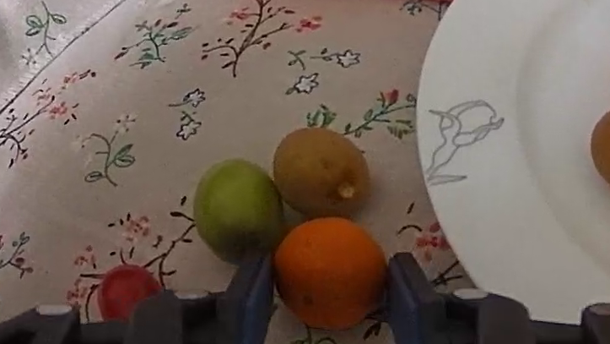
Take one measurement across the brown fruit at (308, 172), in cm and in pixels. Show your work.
Real size ≈ 2.9 cm
Opposite edges: (272, 173), (369, 171)
Size in pixels = √((369 - 272)² + (173 - 171)²) = 97 px
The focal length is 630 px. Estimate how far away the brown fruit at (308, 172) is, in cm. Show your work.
Distance from the camera = focal length × real size / size in pixels = 630 × 2.9 / 97 = 18.8 cm
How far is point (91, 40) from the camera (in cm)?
30.7
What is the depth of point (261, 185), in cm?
18.5
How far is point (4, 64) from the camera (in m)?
0.300
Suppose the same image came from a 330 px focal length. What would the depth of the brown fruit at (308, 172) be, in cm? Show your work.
Distance from the camera = focal length × real size / size in pixels = 330 × 2.9 / 97 = 9.9 cm
